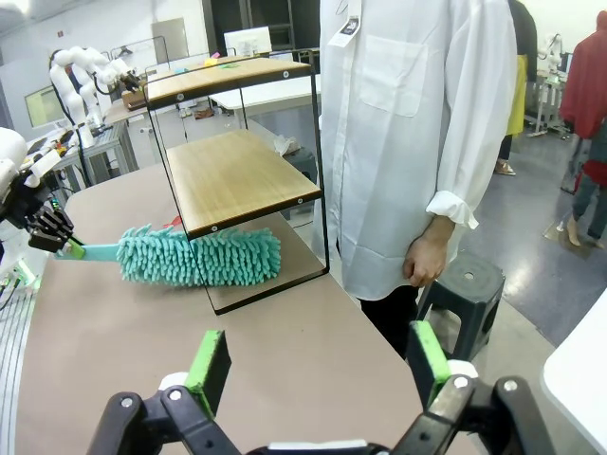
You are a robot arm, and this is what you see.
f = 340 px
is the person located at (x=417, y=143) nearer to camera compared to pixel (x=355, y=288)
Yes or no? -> Yes
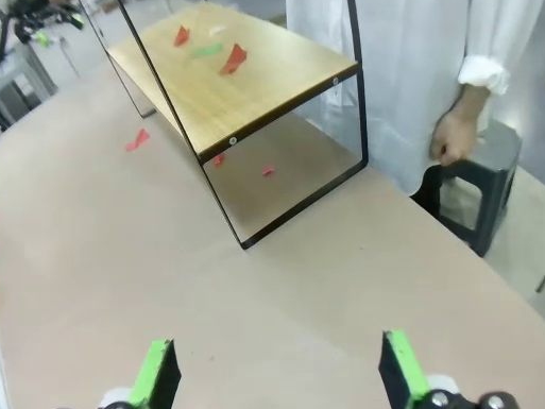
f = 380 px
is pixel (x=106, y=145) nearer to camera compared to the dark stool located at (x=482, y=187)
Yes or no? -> Yes
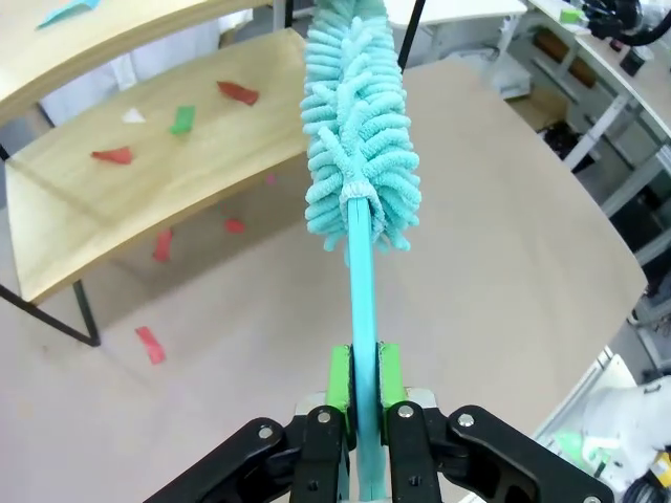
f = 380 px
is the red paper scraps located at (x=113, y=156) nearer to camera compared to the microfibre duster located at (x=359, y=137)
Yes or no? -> No
